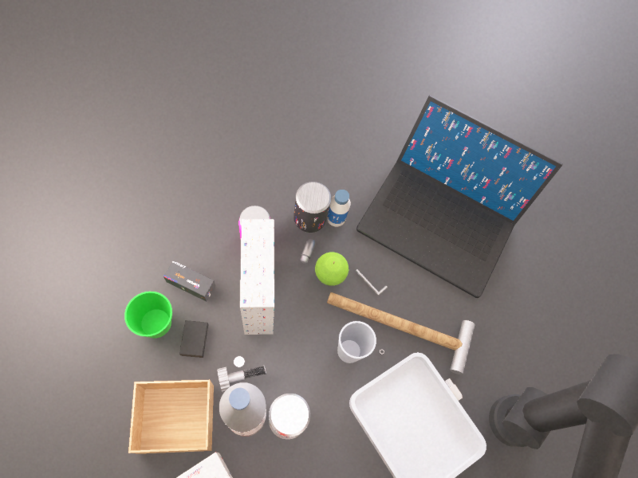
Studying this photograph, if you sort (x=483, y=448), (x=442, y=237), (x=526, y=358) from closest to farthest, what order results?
1. (x=483, y=448)
2. (x=526, y=358)
3. (x=442, y=237)

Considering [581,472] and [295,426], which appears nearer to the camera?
[581,472]

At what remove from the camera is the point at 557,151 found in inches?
54.19

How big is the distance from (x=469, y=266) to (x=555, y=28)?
2.606 ft

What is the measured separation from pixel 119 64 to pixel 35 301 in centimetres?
61.7

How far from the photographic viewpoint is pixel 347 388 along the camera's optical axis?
1.108 meters

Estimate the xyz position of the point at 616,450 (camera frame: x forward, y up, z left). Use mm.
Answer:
(776, -299, -420)

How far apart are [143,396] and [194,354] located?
0.122 metres

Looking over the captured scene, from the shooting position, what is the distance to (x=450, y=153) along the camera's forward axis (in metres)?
1.231

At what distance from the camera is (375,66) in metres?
1.429

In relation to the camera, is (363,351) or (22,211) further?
(22,211)

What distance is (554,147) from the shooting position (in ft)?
4.528

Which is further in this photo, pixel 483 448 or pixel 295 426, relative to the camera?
pixel 483 448

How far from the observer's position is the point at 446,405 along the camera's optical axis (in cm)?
111.0

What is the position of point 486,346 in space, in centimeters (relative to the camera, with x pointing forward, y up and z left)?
(116.7, -22.8, -35.7)

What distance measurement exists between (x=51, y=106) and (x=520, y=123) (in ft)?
3.774

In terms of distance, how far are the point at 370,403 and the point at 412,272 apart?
11.79 inches

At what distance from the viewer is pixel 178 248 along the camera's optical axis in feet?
3.904

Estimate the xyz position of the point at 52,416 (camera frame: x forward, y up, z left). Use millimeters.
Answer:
(1040, -336, 505)

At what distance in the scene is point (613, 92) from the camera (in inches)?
57.71

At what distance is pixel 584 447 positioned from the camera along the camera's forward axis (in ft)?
2.656

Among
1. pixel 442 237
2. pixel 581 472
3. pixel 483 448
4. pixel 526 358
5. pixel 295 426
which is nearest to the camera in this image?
pixel 581 472

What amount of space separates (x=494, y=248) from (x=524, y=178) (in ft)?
0.549
